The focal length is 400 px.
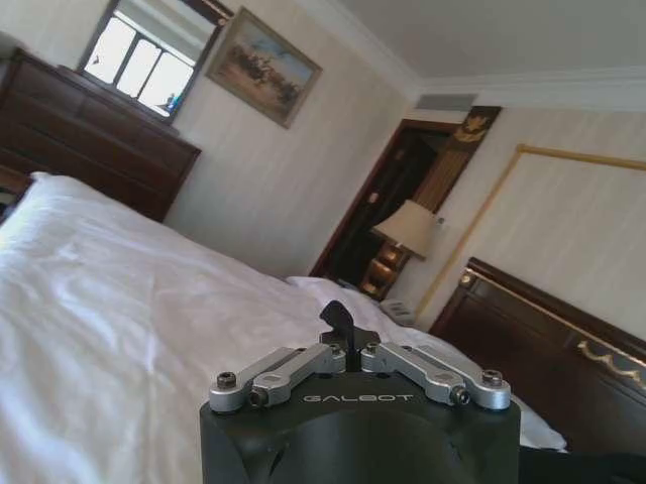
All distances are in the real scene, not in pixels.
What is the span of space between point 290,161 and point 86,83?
167.0cm

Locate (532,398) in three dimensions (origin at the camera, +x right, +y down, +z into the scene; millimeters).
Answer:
(997, 731, 1908)

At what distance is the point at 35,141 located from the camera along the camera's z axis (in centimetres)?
242.8

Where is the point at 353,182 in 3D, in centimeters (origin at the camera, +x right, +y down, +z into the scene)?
(27.8, -65.1, 394.6)

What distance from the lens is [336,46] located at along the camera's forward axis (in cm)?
344.1

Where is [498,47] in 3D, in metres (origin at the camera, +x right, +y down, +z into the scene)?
(1.170, -1.359, 2.682)

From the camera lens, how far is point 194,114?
3176 mm

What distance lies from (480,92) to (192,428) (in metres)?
3.293

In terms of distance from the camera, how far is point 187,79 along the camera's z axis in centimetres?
303.4

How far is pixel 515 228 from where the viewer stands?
7.866 ft

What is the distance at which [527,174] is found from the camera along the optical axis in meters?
2.488

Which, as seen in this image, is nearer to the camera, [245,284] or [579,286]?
[245,284]

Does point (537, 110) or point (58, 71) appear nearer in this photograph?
point (58, 71)

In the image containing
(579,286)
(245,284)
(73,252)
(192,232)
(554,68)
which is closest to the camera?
(73,252)

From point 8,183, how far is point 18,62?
156.4 centimetres

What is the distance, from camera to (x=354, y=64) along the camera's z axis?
3.552 metres

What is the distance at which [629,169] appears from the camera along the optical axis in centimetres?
203.0

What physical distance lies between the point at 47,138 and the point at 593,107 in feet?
10.866

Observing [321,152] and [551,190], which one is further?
[321,152]

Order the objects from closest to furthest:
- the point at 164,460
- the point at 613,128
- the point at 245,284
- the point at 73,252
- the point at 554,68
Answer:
the point at 164,460 → the point at 73,252 → the point at 245,284 → the point at 613,128 → the point at 554,68

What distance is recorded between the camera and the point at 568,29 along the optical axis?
2.178 meters

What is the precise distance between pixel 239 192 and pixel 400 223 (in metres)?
1.556

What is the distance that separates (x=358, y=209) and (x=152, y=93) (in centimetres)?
203.2
